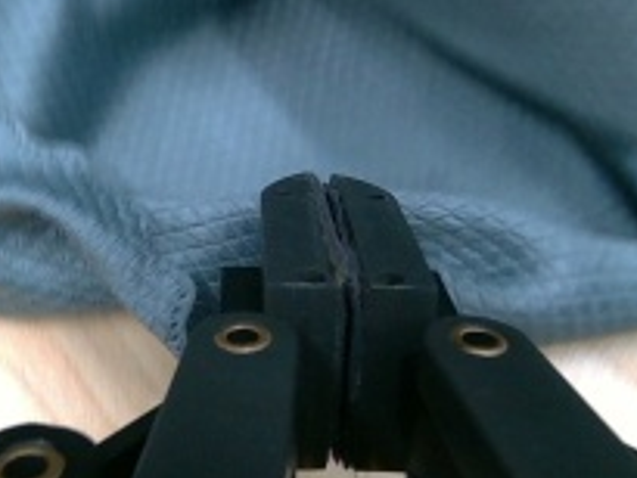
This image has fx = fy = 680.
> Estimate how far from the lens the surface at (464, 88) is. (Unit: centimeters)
12.2 centimetres
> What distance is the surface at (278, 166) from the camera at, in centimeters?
11.0 centimetres
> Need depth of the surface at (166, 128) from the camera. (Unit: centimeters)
10.9 centimetres
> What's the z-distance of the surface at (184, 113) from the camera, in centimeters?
11.1 centimetres
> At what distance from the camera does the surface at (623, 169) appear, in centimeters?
11.2 centimetres
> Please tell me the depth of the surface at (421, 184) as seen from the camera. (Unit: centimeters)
11.3 centimetres
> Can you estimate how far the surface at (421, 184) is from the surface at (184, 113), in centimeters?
4.1 centimetres
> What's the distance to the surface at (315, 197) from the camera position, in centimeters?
9.6 centimetres
